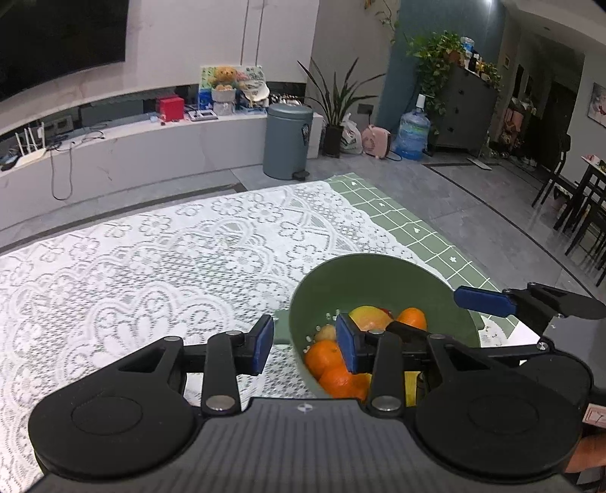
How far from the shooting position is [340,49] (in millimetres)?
1635

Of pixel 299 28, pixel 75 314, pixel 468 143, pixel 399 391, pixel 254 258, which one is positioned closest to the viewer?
pixel 399 391

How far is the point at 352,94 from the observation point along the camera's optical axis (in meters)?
1.736

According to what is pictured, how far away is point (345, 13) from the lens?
1452mm

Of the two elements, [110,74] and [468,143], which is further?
[468,143]

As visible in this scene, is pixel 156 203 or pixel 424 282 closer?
pixel 424 282

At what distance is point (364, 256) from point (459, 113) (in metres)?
2.809

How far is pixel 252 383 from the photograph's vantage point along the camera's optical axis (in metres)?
0.263

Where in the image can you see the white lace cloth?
(151, 266)

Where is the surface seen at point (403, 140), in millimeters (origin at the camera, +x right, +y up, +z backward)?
(834, 953, -2147)

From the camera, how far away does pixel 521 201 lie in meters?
2.075

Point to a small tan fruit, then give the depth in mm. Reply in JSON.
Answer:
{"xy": [326, 334], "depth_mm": 293}

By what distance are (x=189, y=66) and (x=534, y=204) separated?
3110 millimetres

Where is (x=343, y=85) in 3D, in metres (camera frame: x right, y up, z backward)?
(0.275, 1.185, -1.736)

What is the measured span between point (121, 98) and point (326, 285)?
166.6cm

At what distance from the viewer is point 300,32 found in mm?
1436

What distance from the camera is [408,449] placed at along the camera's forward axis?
44 millimetres

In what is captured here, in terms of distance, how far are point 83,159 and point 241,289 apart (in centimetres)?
133.2

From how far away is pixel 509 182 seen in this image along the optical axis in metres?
2.487
